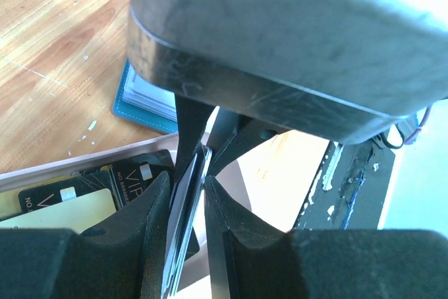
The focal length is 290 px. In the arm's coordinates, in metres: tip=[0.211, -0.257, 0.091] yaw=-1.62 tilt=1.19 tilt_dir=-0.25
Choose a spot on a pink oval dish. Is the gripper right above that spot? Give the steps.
Pink oval dish: pixel (35, 175)
Going straight down, the gripper lands at: (138, 191)
Gap right in the image ~ -0.072 m
Gap up in the image ~ 0.002 m
Image right, in the arm's axes = (cos(yaw), sin(yaw)) = (cos(-1.62), sin(-1.62)) = (-0.049, -0.999)
Image up, in the arm's axes = (-sin(yaw), cos(yaw)) = (0.999, -0.049)
Move = gap right * image right + gap up * image up = -0.072 * (-0.049, -0.999) + 0.002 * (0.999, -0.049) = (0.006, 0.072) m
New position = tip + move = (0.211, -0.257) + (0.006, 0.072) = (0.217, -0.185) m
Distance to move = sqrt(0.006**2 + 0.072**2) = 0.072 m
Lined up (within 0.02 m)? 0.072 >= 0.02, so no
